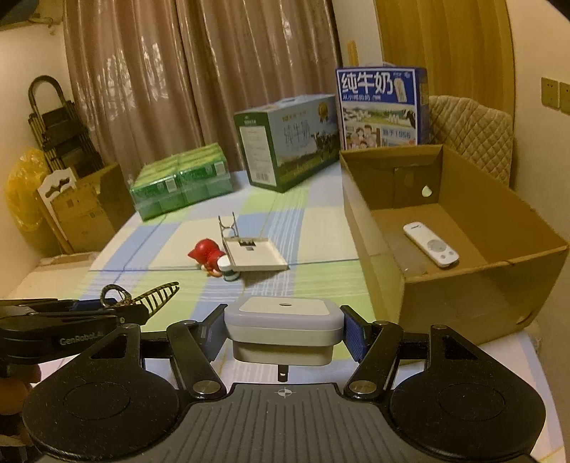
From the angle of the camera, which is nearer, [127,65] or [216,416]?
[216,416]

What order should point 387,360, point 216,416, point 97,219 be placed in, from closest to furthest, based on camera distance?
1. point 216,416
2. point 387,360
3. point 97,219

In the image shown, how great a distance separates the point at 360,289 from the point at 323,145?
46.9cm

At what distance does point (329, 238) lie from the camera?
0.46 m

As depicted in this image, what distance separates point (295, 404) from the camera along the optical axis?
2.07 inches

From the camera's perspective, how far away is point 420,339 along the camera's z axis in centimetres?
8.2

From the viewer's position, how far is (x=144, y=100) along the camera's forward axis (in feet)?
4.50

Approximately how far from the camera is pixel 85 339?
0.386 ft

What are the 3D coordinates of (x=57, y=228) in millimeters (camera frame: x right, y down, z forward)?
(-1264, -107, 1093)

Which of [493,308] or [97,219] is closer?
[493,308]

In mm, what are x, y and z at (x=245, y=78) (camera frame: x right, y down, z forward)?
(-223, -989, 1336)

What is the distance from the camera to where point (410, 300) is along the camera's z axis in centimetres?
18.7

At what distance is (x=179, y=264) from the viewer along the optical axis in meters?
0.47

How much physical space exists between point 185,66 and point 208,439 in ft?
5.61

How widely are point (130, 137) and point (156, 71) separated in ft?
1.64

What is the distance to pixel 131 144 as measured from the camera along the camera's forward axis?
1.54 metres

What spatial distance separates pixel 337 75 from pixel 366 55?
284 millimetres

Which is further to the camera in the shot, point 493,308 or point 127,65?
point 127,65

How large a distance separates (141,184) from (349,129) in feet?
1.85

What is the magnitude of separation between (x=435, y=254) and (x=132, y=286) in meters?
0.52

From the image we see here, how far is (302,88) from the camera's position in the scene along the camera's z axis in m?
1.30

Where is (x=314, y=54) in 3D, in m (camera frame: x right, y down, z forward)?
(0.170, -1.092, 1.223)

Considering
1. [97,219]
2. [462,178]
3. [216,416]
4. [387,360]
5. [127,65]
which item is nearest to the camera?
[216,416]
